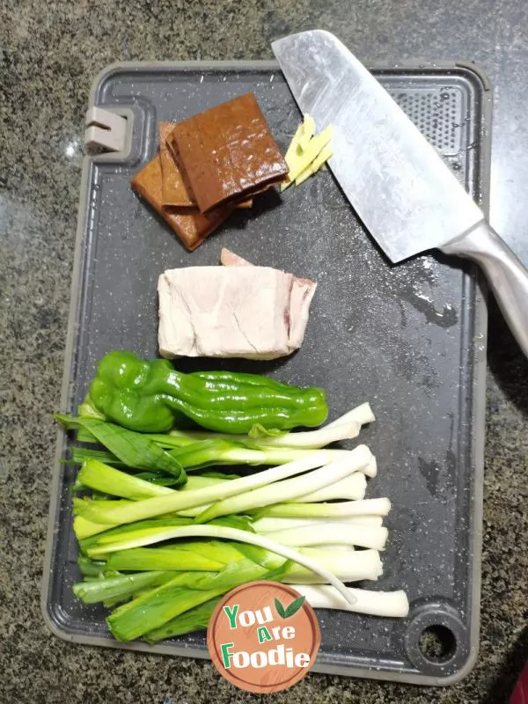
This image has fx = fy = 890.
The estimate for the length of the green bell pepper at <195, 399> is 16.8 cm.
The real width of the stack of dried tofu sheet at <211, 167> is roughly 7.8 cm.
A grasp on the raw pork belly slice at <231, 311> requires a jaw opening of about 7.5 cm.
